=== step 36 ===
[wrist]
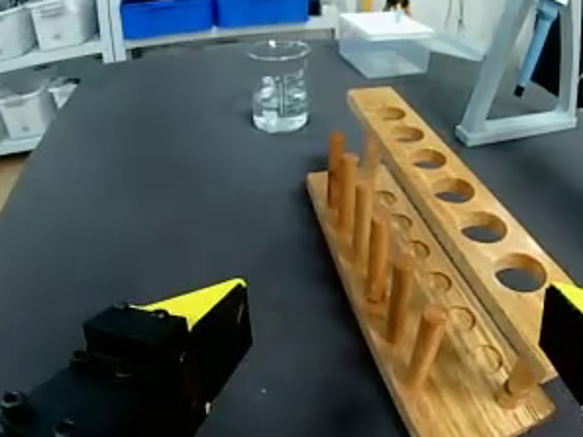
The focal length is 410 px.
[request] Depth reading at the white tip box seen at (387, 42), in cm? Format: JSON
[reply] {"result_cm": 50.6}
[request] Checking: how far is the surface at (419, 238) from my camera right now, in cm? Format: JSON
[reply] {"result_cm": 26.9}
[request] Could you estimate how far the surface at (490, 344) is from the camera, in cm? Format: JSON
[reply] {"result_cm": 19.8}
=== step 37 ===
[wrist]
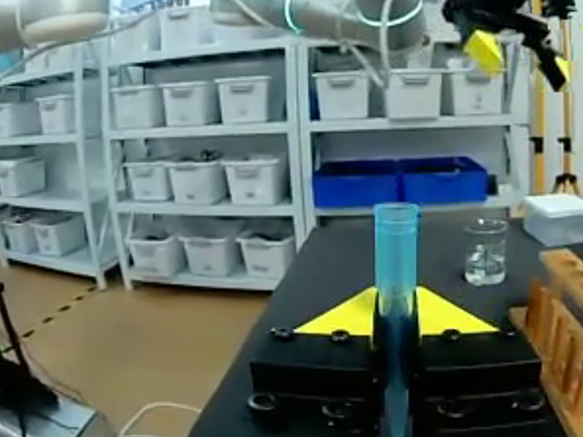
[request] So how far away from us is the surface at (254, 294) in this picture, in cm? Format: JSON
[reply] {"result_cm": 238.8}
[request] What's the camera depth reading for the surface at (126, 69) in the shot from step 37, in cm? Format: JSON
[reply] {"result_cm": 248.5}
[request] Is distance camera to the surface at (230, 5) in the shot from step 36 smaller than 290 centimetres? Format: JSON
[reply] {"result": true}
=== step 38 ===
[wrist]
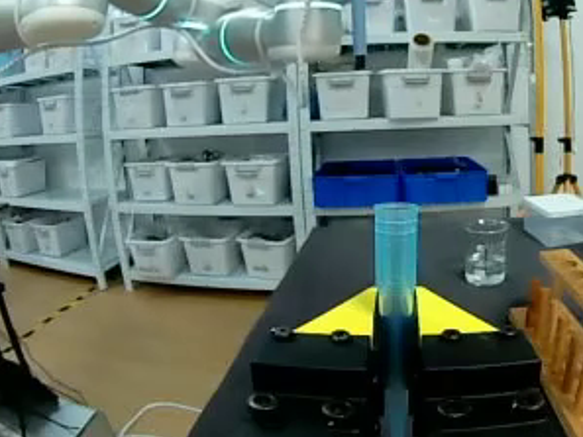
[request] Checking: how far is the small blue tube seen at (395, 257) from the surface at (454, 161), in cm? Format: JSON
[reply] {"result_cm": 232.9}
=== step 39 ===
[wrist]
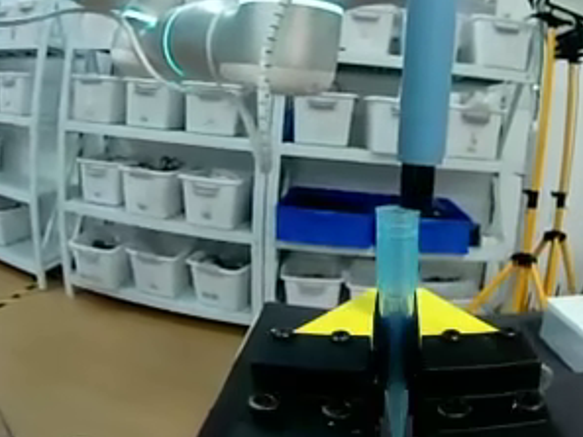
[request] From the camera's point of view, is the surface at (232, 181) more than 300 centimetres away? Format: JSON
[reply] {"result": false}
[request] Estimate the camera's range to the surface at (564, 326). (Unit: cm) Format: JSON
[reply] {"result_cm": 47.0}
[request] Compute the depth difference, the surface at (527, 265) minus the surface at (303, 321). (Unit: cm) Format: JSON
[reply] {"result_cm": 95.6}
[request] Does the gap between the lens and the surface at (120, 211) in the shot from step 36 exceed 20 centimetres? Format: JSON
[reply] {"result": true}
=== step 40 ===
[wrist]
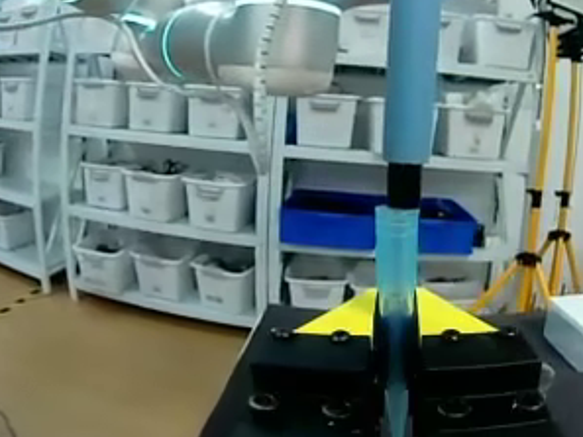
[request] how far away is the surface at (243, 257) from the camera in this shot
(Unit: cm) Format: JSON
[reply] {"result_cm": 221.7}
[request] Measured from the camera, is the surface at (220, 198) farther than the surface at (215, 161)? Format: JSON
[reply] {"result": false}
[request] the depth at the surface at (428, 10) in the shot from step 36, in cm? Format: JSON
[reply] {"result_cm": 225.8}
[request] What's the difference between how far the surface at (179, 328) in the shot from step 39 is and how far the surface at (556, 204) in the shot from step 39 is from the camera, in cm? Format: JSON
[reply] {"result_cm": 34.4}
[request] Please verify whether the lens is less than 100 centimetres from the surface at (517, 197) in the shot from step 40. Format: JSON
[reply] {"result": false}
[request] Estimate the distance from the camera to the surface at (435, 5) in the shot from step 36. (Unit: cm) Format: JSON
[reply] {"result_cm": 224.0}
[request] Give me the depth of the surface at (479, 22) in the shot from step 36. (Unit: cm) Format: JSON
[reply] {"result_cm": 236.3}
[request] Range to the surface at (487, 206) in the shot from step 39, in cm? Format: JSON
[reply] {"result_cm": 218.0}
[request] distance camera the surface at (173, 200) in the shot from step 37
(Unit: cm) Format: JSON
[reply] {"result_cm": 232.2}
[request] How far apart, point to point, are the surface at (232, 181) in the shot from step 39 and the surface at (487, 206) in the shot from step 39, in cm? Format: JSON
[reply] {"result_cm": 142.0}
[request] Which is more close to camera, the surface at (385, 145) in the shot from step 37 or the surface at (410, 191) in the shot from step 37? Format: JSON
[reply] {"result": "surface at (410, 191) in the shot from step 37"}
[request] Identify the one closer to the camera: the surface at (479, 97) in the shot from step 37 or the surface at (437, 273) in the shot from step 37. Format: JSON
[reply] {"result": "surface at (437, 273) in the shot from step 37"}
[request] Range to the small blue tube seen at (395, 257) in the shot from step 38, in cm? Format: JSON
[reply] {"result_cm": 11.9}
